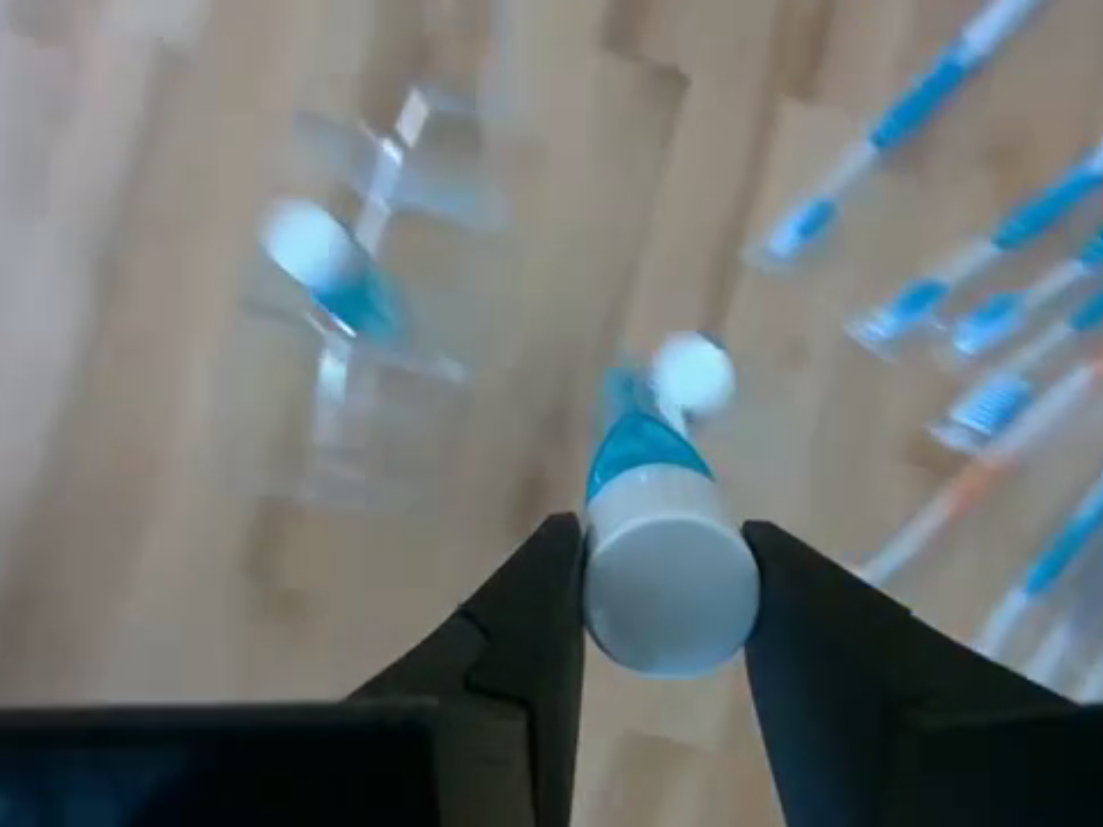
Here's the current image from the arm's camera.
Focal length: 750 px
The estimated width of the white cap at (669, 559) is 2 centimetres.
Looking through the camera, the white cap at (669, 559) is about 9 centimetres away.
